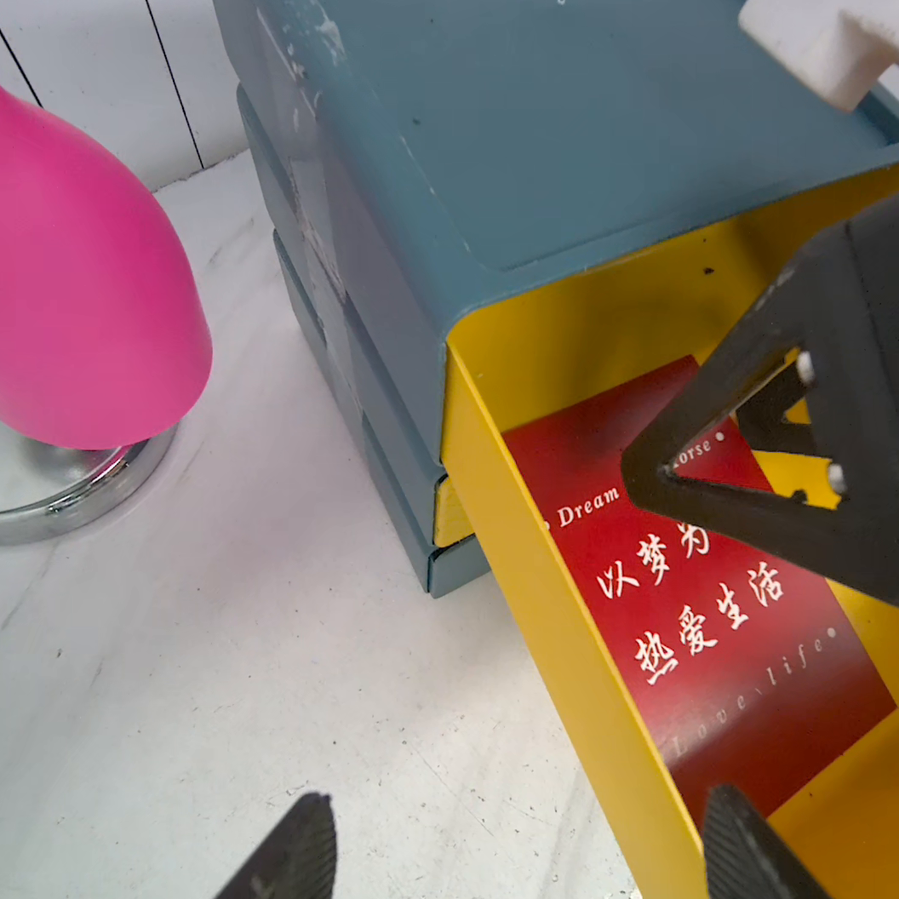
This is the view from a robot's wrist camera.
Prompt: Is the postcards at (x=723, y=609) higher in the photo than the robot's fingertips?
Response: Yes.

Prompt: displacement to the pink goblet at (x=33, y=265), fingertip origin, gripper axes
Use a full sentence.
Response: Along the gripper's own axes, the pink goblet at (x=33, y=265) is offset from the fingertips by 0.126 metres to the left, 0.068 metres up and 0.100 metres forward.

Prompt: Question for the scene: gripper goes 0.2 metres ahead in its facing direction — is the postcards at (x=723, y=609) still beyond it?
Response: no

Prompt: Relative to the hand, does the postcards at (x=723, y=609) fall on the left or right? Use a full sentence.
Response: For alignment with the postcards at (x=723, y=609), the direction of travel is right.

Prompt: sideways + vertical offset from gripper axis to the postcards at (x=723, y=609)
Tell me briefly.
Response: It's 0.073 metres to the right and 0.033 metres down.

